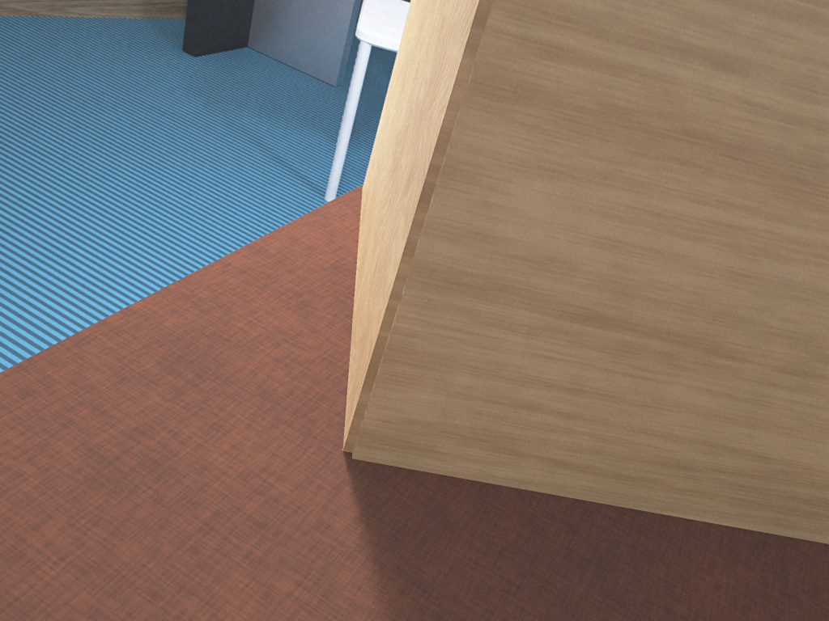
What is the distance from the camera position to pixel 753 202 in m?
0.269

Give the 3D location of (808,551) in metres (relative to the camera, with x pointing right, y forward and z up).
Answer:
(0.178, 0.360, -0.109)

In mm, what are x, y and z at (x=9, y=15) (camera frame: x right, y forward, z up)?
(-1324, 2601, 964)

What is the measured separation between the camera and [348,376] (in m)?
0.374

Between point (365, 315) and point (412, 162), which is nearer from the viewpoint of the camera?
point (412, 162)

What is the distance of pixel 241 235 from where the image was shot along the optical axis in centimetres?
186.6

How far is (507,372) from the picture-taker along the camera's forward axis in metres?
0.307

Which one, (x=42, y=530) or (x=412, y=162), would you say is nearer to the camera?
(x=42, y=530)

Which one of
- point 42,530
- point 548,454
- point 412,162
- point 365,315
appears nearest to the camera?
point 42,530

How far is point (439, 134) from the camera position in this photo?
0.257 m

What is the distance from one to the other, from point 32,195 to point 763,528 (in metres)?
1.768

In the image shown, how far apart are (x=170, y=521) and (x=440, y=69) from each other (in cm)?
18.8

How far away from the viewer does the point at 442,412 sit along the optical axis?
31.8 centimetres

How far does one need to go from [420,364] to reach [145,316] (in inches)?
5.71

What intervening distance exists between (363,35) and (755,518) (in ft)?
5.648

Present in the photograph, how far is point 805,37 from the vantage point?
0.238m

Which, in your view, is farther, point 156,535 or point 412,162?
point 412,162

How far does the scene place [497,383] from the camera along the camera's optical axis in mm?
310

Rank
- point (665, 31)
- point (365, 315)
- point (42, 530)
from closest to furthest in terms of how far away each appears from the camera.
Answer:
point (665, 31)
point (42, 530)
point (365, 315)

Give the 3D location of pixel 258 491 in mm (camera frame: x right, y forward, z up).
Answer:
(-59, 304, -69)

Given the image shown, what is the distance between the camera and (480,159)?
258 millimetres

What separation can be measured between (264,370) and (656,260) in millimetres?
180

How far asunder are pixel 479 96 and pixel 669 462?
7.12 inches
